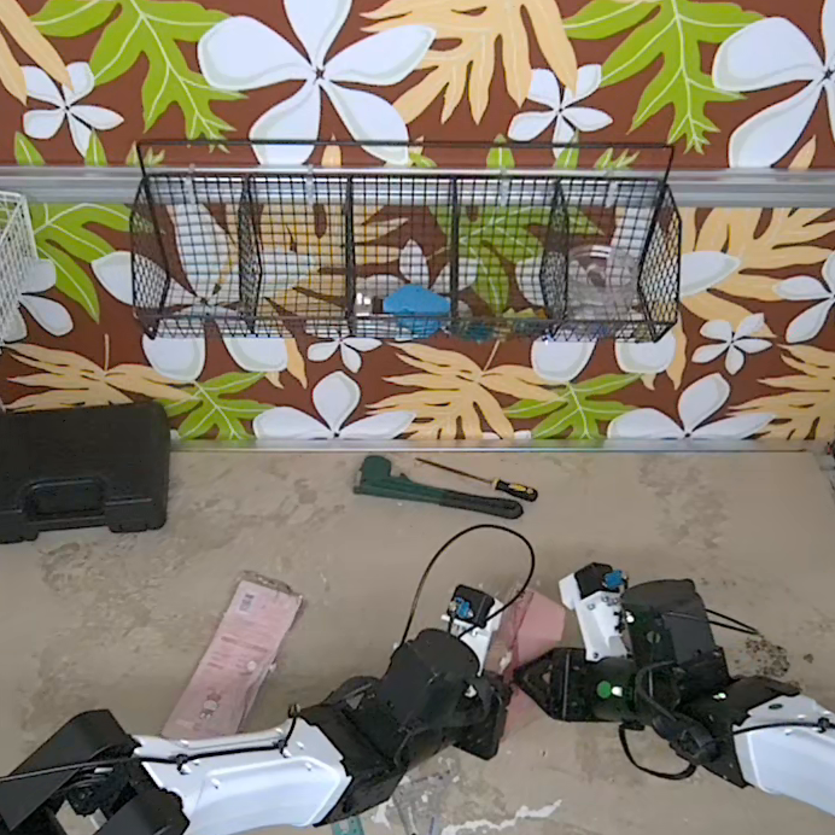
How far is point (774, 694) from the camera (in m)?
0.664
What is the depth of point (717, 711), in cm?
68.1
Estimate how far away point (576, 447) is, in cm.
127.9
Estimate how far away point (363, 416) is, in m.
1.249
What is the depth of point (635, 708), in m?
0.761
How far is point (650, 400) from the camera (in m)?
1.217
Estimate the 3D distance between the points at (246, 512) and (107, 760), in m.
0.665
